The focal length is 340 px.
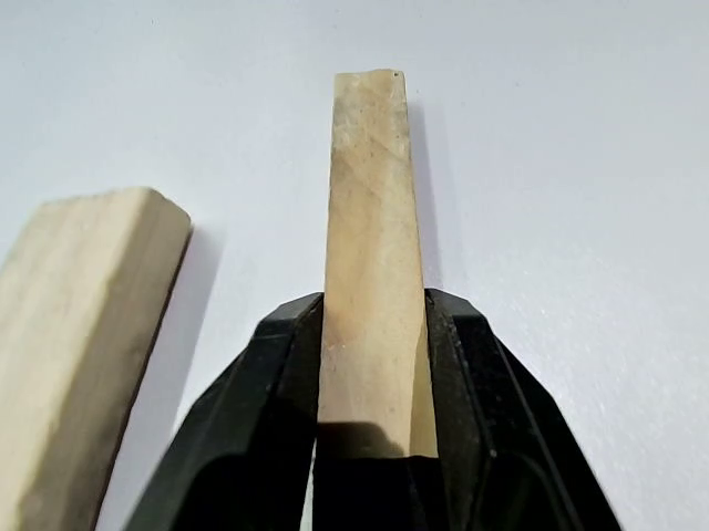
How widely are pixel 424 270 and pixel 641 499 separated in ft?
0.260

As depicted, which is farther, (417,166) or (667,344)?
(417,166)

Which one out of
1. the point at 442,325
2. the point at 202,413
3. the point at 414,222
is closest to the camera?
the point at 202,413

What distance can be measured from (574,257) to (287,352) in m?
0.093

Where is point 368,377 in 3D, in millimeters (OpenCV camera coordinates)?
(0, 24, 84)

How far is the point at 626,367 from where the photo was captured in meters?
0.092

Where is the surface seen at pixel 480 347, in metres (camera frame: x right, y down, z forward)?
(0.023, 0.014, 0.068)

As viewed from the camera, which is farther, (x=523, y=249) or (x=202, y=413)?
(x=523, y=249)

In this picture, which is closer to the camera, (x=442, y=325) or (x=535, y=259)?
(x=442, y=325)

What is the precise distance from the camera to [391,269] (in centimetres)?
9.8

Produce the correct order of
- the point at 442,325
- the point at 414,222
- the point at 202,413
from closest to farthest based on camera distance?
the point at 202,413
the point at 442,325
the point at 414,222

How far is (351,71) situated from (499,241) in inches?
4.17

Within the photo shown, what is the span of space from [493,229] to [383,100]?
0.207ft

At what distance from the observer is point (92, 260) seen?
9.9cm

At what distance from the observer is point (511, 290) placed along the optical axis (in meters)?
0.105

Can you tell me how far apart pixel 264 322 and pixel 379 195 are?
56 millimetres

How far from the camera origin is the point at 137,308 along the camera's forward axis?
10.2cm

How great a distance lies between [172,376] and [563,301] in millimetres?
119

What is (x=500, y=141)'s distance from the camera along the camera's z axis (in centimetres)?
13.1

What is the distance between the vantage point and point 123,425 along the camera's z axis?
0.311ft

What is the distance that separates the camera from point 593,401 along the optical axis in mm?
89

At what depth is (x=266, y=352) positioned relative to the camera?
70 mm

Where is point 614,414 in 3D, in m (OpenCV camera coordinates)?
(0.063, 0.034, 0.087)
